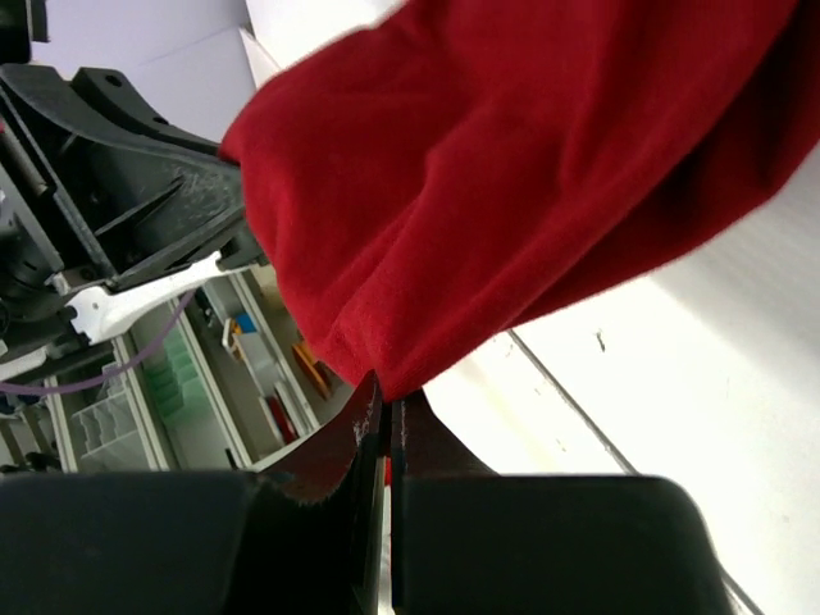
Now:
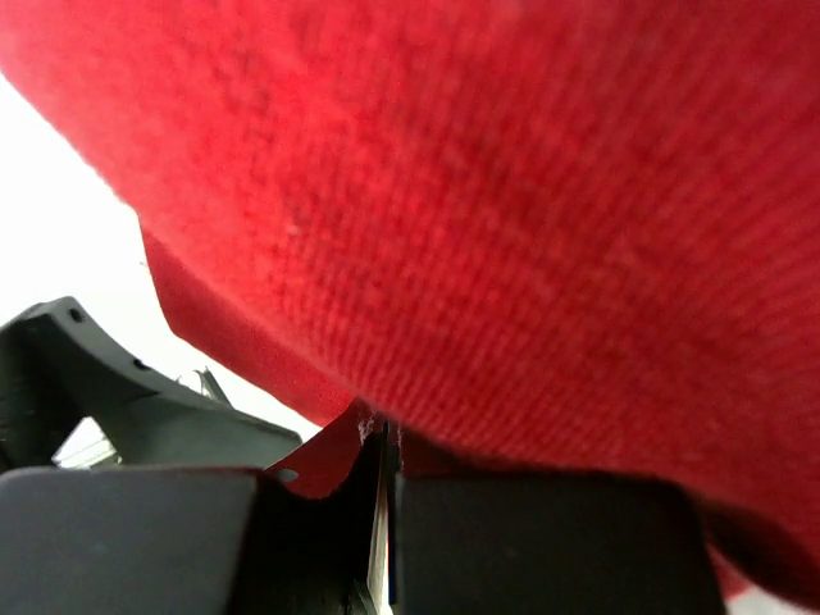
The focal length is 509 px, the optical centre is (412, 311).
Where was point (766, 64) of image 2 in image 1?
out of view
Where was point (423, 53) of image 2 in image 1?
out of view
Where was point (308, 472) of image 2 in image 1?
on the gripper
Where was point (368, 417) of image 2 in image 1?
on the gripper
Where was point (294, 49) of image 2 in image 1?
out of view
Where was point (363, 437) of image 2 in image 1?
on the gripper
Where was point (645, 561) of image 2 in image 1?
on the gripper
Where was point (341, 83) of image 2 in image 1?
out of view
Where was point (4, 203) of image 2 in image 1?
out of view
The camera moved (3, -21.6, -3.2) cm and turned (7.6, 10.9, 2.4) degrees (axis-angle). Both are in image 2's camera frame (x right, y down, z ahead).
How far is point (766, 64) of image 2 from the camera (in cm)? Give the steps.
In image 1: out of view, so can't triangulate
Estimated depth ≈ 4.2 cm
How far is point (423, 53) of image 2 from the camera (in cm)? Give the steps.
In image 1: out of view, so can't triangulate
Estimated depth ≈ 4.9 cm
